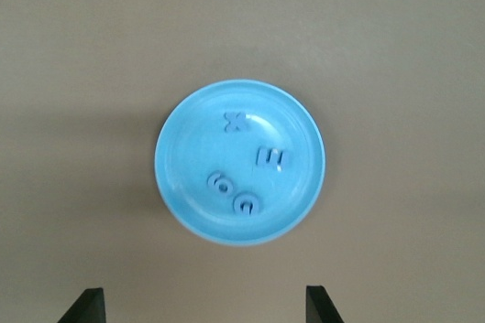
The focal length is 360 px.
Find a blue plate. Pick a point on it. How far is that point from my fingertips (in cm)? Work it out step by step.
Where the fingertips would meet: pixel (205, 294), depth ≈ 16.4 cm
Blue plate: pixel (241, 159), depth ≈ 43.1 cm
Forward = object depth - fingertip depth = 43.1 - 16.4 = 26.7 cm
Right of the fingertips ≈ 2.6 cm
Down from the fingertips ≈ -6.7 cm
Straight-line distance = sqrt(forward^2 + right^2 + down^2) = sqrt(26.7^2 + 2.6^2 + (-6.7)^2) = 27.7 cm
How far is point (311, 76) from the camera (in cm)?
41.0
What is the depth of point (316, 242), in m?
0.455
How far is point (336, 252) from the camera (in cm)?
45.7
